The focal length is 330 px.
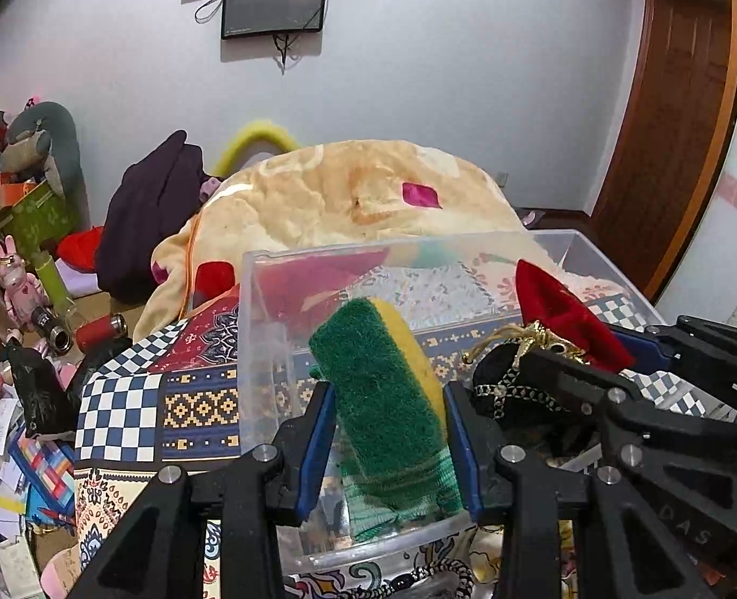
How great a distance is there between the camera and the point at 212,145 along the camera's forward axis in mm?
1205

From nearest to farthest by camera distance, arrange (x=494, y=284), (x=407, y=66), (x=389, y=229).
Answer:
(x=494, y=284), (x=389, y=229), (x=407, y=66)

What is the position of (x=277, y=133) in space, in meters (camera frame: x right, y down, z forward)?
(-0.398, -0.711, 1.250)

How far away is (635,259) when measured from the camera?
1.606m

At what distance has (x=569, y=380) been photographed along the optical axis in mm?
103

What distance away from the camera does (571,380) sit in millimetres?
103

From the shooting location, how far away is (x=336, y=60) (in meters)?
1.107

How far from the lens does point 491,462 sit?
0.072 m

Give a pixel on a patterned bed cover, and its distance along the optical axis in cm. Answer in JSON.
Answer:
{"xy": [124, 407], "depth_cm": 18.1}

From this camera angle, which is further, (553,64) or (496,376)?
(553,64)

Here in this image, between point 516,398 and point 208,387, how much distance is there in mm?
190

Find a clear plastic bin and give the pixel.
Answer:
(263,305)

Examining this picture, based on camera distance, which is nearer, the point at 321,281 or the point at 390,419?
the point at 390,419

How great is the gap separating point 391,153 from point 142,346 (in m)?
0.635

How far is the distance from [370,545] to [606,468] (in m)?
0.072

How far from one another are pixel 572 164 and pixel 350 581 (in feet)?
7.606

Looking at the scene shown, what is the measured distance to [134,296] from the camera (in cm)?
60.3

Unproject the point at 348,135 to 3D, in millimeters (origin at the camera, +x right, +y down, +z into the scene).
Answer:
(-100, -737, 1359)

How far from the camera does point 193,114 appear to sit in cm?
108.6
